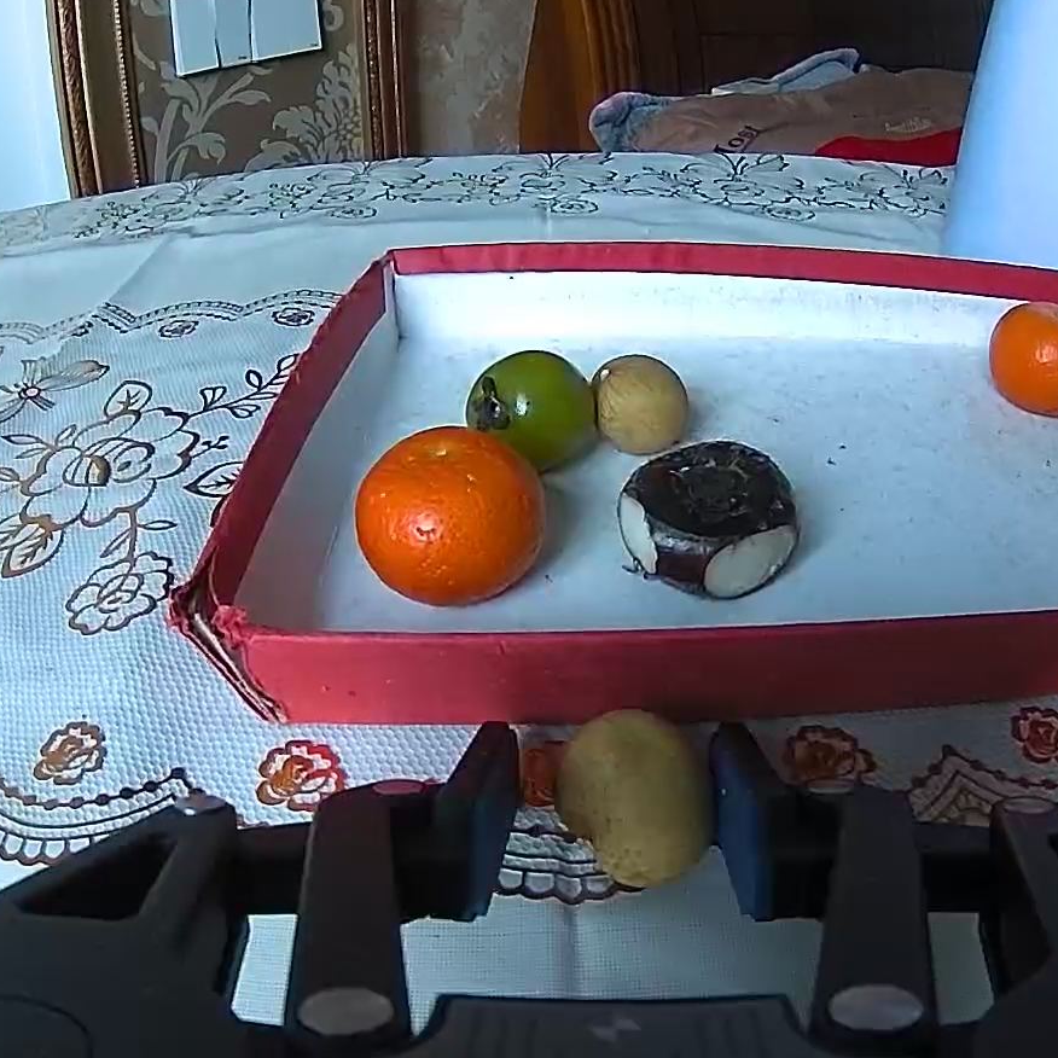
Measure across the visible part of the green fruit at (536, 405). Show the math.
True span ≈ 3.6 cm
Edges: (483, 371), (594, 443)
Span in pixels = sqrt((594 - 483)^2 + (443 - 371)^2) = 132 px
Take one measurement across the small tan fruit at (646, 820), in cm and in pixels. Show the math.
True span ≈ 3.0 cm
Edges: (601, 715), (673, 882)
Span in pixels = sqrt((673 - 601)^2 + (882 - 715)^2) = 182 px
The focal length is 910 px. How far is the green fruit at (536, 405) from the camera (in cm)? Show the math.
Depth = focal length * true span / span in pixels = 910 * 3.6 / 132 = 24.8 cm
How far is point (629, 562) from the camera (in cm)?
22.5
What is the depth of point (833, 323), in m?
0.328
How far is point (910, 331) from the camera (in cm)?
32.9
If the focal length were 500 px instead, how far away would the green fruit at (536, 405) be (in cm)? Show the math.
Depth = focal length * true span / span in pixels = 500 * 3.6 / 132 = 13.6 cm
